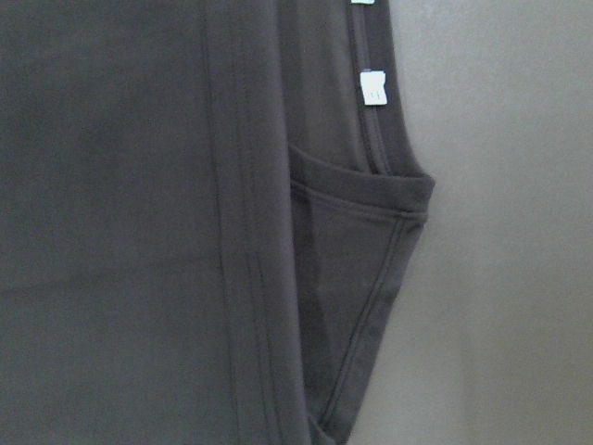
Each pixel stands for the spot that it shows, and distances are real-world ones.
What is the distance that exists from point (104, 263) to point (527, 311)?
0.224 metres

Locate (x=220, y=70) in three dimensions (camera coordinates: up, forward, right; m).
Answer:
(0.083, 0.237, -0.042)

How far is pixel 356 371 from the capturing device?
0.221 metres

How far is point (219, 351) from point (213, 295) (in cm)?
2.9

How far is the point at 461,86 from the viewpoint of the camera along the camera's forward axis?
234 mm

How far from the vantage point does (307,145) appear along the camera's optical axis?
231mm

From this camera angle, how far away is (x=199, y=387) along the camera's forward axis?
0.729ft

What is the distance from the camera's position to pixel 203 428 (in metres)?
0.220

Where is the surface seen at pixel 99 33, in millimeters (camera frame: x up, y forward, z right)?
(106, 243, -113)

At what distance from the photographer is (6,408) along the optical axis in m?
0.224

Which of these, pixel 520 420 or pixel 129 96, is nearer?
pixel 520 420

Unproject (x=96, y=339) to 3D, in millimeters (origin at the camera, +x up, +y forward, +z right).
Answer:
(-63, 226, -106)

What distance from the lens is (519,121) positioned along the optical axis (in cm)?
23.1

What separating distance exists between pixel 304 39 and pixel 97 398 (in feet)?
0.727

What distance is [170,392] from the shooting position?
22.2 cm

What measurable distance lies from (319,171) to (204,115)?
71 millimetres

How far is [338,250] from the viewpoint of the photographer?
0.225m

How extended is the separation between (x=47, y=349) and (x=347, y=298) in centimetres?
16.1

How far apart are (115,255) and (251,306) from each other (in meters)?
0.079
